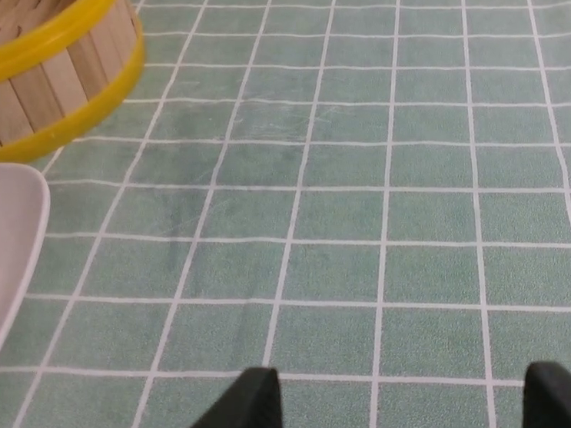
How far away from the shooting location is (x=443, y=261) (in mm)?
328

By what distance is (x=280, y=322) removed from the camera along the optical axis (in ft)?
1.04

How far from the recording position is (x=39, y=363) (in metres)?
0.32

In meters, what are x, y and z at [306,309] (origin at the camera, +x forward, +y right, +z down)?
(0.319, 0.009, 0.044)

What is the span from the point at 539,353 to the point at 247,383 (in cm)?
21.2

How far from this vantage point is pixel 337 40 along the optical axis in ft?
1.58

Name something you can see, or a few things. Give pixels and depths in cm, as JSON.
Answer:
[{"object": "basket", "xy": [19, 63], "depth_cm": 38.8}]

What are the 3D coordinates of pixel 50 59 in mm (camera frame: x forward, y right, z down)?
(399, -125, -83)

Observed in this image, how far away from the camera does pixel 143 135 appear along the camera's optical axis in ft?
1.40

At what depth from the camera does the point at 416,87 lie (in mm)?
432

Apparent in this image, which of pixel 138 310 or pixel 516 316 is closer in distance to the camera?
pixel 516 316

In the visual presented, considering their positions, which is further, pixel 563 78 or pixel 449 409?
pixel 563 78

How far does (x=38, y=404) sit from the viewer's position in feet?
0.99

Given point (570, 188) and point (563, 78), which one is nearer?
point (570, 188)

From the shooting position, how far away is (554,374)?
0.340 feet

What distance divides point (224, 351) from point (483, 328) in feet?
0.37

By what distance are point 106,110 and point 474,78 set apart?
8.96 inches
